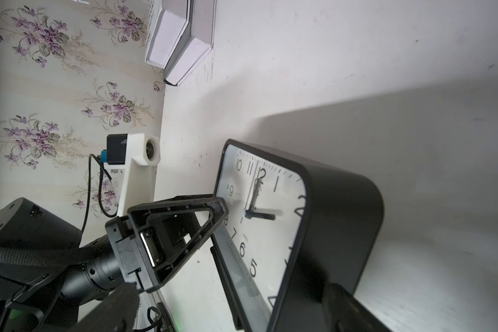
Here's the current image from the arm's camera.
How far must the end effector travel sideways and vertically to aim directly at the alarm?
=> right by 3.1 centimeters and up by 2.4 centimeters
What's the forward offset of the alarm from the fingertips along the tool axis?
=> 0.9 centimeters
